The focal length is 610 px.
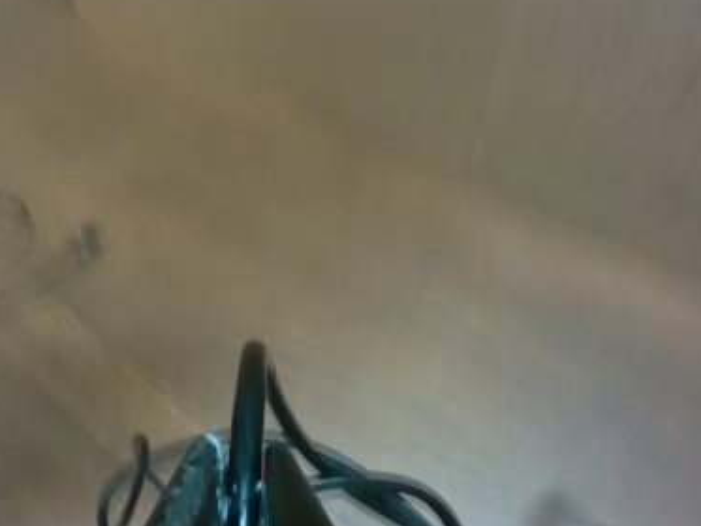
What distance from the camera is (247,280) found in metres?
0.616

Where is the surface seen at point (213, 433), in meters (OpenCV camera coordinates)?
(-0.123, 0.151, 0.533)

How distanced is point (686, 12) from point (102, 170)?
58.5cm

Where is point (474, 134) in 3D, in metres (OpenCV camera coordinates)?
(0.124, -0.132, 0.646)

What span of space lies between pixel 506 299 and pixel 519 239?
0.073m

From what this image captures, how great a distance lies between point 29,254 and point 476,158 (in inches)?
19.62

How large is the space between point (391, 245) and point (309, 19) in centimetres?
26.0

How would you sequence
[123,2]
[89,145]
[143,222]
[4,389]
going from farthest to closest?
[123,2] > [89,145] > [143,222] > [4,389]

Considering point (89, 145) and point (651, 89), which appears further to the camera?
point (89, 145)

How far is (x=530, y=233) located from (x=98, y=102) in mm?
554

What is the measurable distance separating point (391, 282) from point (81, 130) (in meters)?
0.441

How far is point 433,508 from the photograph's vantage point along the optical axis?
50.5 cm

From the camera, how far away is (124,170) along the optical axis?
2.289 feet

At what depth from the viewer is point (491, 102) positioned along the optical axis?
60.4 centimetres

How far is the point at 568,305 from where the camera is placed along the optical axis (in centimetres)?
60.3

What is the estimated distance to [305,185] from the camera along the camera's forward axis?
68.4 cm

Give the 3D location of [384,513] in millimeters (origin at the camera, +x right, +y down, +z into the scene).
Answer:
(25, 201, 501)

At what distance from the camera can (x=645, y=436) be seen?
1.768 ft

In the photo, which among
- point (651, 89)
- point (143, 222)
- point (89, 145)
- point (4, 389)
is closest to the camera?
point (651, 89)

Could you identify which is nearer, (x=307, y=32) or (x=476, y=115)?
(x=476, y=115)

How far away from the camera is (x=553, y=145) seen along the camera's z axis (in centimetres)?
60.2

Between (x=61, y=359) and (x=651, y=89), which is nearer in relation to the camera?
(x=651, y=89)

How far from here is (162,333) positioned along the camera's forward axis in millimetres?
583
